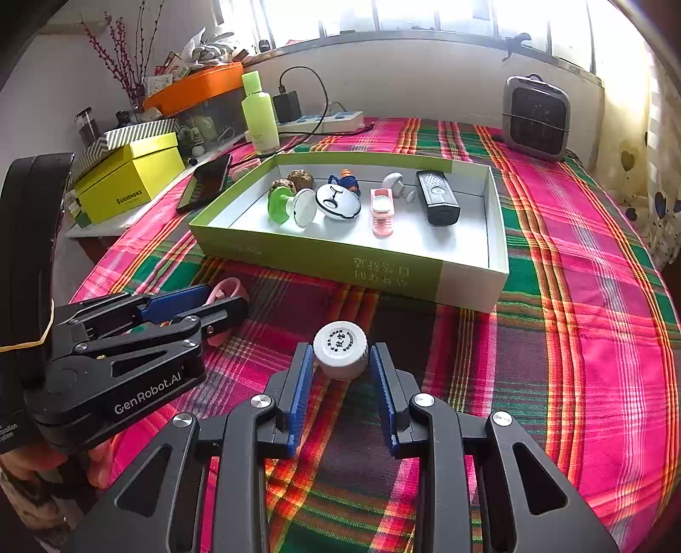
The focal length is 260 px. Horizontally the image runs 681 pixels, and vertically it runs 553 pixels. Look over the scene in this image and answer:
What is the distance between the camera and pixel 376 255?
0.14 metres

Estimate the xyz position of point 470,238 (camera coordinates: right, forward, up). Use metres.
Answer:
(0.105, 0.187, 0.037)

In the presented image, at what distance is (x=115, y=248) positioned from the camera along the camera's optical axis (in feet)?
0.97

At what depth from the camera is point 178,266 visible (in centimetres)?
22.6

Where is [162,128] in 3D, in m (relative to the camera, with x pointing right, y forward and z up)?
(-0.379, 0.393, 0.339)

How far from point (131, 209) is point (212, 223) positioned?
1.237 feet

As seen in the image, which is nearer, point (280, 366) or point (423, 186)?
point (280, 366)

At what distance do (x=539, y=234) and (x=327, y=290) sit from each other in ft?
0.63

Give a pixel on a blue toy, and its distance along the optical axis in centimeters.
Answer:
(347, 181), 23.8 centimeters

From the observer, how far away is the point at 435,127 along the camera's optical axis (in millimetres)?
404

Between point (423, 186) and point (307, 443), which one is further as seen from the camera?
point (423, 186)

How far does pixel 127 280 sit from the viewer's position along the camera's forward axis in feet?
0.76

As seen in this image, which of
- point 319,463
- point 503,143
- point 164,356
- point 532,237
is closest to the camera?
point 164,356

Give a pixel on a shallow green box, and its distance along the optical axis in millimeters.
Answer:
(297, 255), 171 millimeters

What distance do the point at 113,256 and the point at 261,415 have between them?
38.3 cm

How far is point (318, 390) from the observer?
13.0 cm

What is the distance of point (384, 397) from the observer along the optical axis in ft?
0.27

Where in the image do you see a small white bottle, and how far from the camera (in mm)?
(340, 348), 120 mm

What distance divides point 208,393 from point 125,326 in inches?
2.78

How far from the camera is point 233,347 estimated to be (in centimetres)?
15.6
